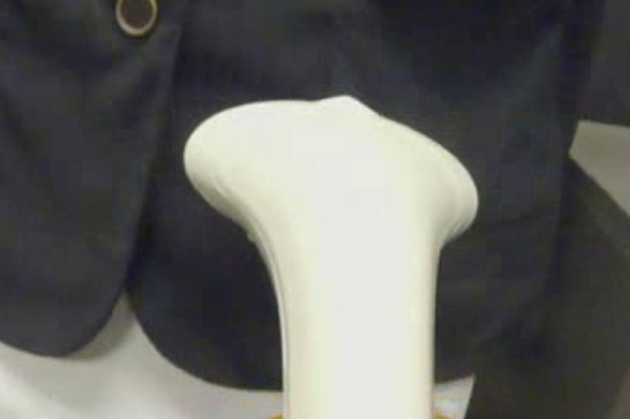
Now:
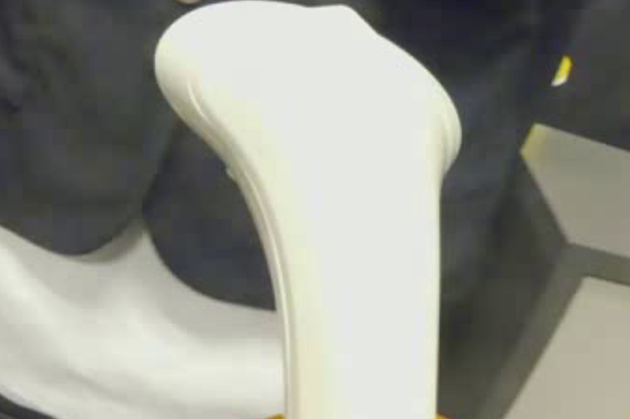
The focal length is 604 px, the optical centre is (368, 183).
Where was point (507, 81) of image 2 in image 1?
[545, 72]
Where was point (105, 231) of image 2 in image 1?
[89, 323]
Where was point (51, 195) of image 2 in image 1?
[21, 289]
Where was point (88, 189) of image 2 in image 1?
[61, 278]
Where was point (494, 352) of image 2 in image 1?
[600, 404]
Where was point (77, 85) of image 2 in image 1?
[28, 151]
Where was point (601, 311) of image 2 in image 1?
out of view
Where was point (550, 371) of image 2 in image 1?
out of view
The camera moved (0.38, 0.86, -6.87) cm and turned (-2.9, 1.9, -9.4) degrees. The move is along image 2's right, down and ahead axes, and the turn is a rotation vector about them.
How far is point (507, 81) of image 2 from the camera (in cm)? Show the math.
Match in image 1: (545, 72)
Lens distortion: too large to triangulate
Estimated depth ≈ 34.0 cm
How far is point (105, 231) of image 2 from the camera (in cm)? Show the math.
Match in image 1: (89, 323)
Lens distortion: too large to triangulate
Estimated depth ≈ 32.9 cm
